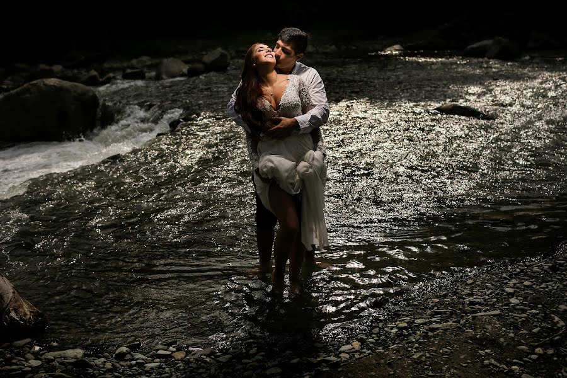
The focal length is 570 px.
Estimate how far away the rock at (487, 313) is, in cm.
446.5
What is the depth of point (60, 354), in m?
4.285
